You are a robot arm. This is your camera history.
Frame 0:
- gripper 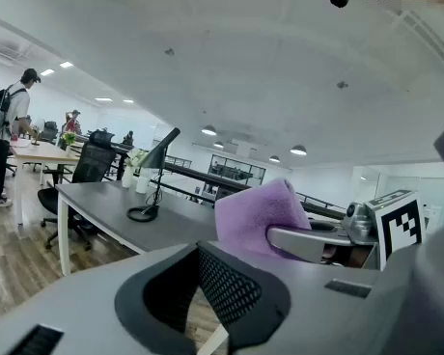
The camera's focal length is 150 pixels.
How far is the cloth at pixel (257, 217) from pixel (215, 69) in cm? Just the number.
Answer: 395.6
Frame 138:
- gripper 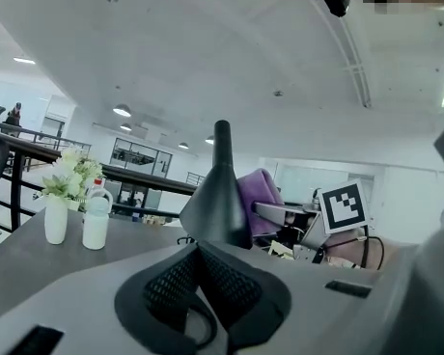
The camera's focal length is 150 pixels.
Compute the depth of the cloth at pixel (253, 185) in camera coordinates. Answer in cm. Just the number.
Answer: 28.3
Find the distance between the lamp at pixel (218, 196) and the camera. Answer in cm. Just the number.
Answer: 25.0
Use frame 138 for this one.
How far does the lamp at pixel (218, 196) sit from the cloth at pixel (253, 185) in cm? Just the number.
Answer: 7.6
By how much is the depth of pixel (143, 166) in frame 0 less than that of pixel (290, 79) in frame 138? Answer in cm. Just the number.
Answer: 210.4
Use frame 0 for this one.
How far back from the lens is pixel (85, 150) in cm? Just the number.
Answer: 116.9
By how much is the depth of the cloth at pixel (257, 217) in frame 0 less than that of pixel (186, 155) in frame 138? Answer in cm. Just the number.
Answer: 772.5
